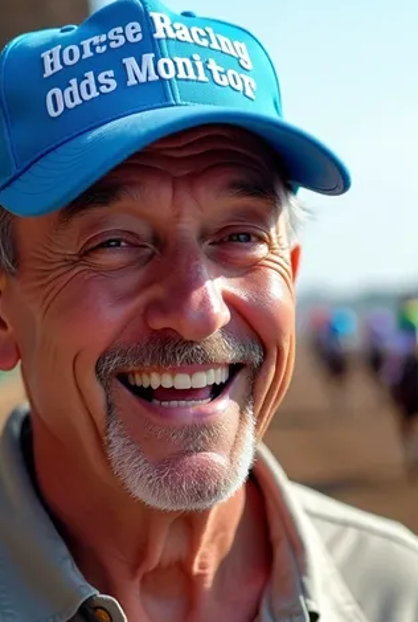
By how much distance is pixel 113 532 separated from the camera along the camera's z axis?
178cm

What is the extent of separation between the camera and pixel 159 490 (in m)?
1.66

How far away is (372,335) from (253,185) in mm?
20495

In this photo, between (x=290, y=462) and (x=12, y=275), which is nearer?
(x=12, y=275)

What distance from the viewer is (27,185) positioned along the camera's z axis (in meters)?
1.66

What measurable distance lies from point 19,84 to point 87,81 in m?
0.11

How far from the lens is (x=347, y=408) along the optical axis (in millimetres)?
21224

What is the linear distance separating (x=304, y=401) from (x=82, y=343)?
74.2 ft

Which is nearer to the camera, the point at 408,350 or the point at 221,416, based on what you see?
the point at 221,416

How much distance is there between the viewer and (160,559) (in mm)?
1808

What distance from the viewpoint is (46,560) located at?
1.64m

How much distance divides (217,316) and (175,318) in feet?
0.22

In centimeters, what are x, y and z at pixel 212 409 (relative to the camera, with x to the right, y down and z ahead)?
(1, 16, 172)

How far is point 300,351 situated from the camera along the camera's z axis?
2568 inches

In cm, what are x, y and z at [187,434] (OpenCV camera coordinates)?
(-4, 20, 169)

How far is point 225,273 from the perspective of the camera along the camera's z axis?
173 centimetres

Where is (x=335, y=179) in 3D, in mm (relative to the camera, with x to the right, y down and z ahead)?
(214, -224, 1806)

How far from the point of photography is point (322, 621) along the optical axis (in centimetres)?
171

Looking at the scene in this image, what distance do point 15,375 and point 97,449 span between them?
95.0ft

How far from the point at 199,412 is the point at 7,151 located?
20.5 inches
